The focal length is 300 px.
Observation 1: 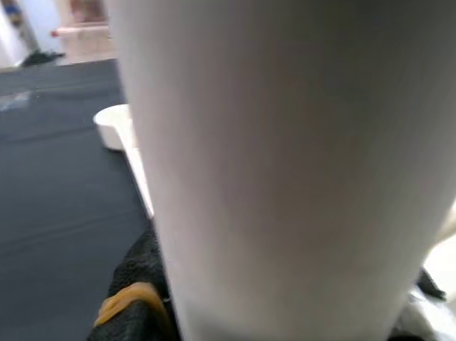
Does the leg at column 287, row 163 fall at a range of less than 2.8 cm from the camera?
Nope.
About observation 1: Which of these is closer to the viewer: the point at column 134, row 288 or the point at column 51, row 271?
The point at column 134, row 288.
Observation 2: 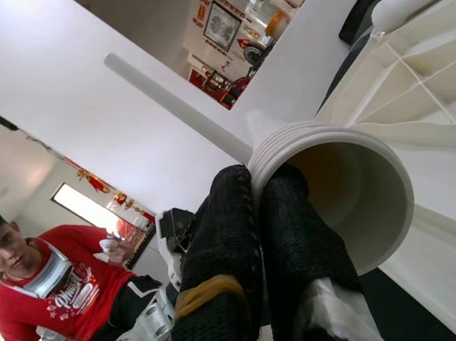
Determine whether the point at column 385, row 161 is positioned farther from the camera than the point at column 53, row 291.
Nope.
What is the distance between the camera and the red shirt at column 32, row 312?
107.5 cm.
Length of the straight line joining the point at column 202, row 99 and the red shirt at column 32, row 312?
97.7 cm.
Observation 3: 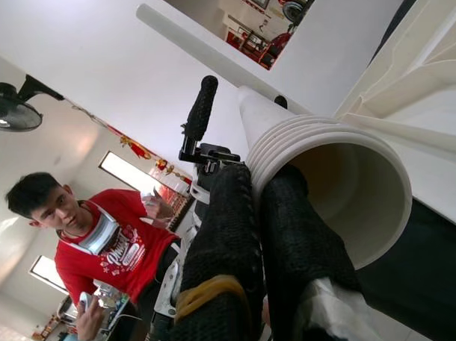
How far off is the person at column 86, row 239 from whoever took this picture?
112.4 cm.
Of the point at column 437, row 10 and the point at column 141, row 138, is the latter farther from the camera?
Yep.
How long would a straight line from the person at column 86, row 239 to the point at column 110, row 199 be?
17.9 cm.
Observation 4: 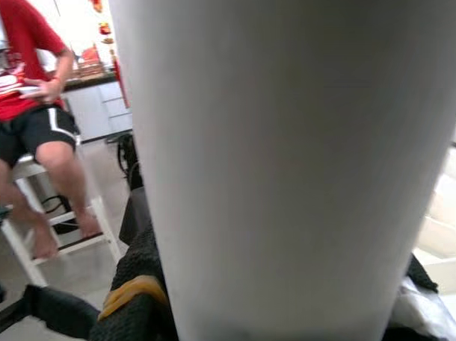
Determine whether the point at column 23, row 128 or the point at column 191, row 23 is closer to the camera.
The point at column 191, row 23.
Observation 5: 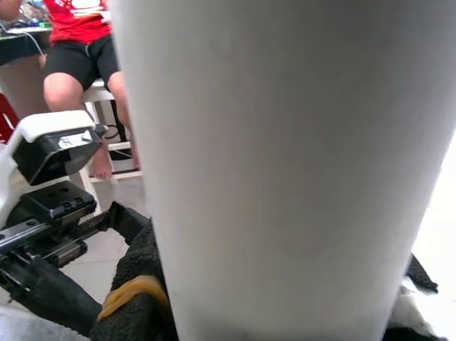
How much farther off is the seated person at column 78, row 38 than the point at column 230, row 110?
94.1 cm.
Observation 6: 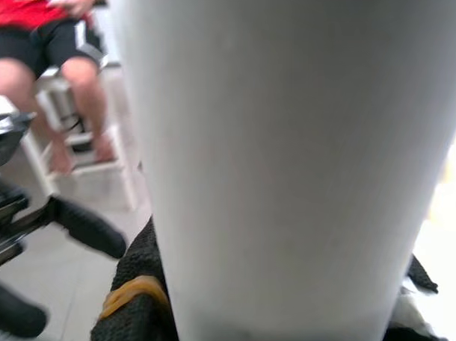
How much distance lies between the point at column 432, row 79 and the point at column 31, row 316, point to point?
22.6 cm.
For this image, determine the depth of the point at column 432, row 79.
4.3 cm.
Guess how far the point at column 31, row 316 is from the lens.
18.2 cm.
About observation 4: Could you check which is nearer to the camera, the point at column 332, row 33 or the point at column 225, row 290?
The point at column 332, row 33.
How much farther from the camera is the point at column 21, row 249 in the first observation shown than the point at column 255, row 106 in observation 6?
18.3 cm.
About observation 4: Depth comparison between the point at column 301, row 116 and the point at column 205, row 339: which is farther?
The point at column 205, row 339.
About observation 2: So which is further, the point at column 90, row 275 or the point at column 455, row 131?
The point at column 90, row 275.
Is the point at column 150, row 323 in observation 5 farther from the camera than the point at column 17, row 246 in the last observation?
Nope.
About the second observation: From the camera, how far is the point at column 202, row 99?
111.4 cm.
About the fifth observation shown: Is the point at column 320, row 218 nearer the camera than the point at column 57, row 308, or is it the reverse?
The point at column 320, row 218.
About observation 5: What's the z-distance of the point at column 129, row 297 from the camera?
6.3 cm.
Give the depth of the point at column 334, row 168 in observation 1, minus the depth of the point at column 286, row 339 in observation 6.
-2.0 cm.
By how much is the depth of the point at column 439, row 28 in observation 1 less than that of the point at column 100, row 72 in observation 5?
94.8 cm.
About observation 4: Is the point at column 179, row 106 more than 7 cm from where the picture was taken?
Nope.
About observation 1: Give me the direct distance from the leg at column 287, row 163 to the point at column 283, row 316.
3.8 cm.
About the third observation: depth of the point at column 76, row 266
114.4 cm.
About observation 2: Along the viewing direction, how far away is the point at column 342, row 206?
12.8 cm.
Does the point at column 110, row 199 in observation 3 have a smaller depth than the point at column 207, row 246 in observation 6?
Nope.
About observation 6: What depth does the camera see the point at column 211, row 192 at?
5.2 cm.
